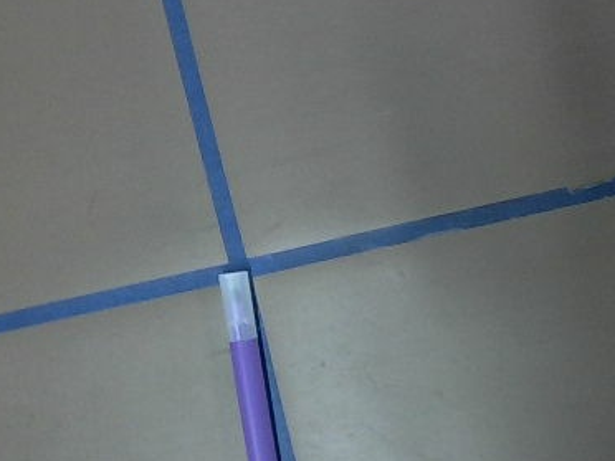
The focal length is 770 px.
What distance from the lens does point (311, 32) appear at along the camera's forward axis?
40.9cm

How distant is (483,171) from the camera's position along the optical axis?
39.4 cm

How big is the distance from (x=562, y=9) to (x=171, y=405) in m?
0.292

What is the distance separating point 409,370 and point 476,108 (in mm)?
141

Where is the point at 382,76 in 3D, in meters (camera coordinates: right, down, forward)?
(0.039, -0.079, 0.402)

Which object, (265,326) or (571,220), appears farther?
(265,326)

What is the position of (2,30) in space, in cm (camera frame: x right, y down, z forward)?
(-16.1, -10.5, 43.5)

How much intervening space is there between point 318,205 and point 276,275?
0.043 m

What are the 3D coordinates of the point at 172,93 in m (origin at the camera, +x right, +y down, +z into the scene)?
(-0.070, -0.071, 0.420)

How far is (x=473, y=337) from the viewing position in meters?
0.394

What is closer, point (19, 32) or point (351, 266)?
point (351, 266)

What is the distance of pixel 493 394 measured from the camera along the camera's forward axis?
0.393m

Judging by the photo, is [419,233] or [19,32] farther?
[19,32]

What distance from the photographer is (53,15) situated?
431 millimetres

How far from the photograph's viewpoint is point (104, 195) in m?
0.426

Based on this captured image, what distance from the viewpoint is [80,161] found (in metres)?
0.429

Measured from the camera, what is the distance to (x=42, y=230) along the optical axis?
1.418 feet

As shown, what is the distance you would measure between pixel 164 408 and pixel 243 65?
0.189 meters

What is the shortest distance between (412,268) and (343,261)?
0.121ft

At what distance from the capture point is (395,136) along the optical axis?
0.401 metres

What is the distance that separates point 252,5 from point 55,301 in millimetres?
190
